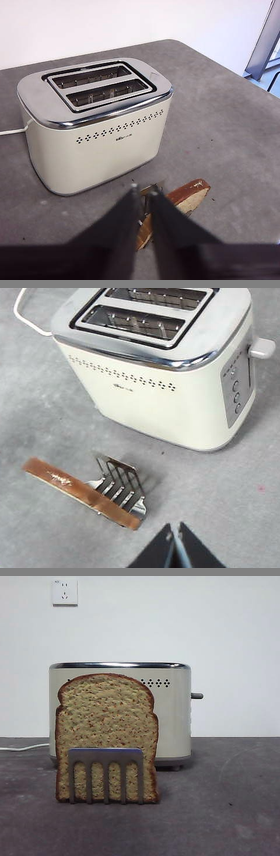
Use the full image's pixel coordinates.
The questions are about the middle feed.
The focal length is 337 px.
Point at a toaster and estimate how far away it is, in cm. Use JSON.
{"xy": [169, 366], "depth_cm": 35.4}
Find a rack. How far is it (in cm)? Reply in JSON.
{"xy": [120, 487], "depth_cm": 49.4}
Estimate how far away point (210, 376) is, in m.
0.365
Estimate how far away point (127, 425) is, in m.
0.529
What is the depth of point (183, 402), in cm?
39.5
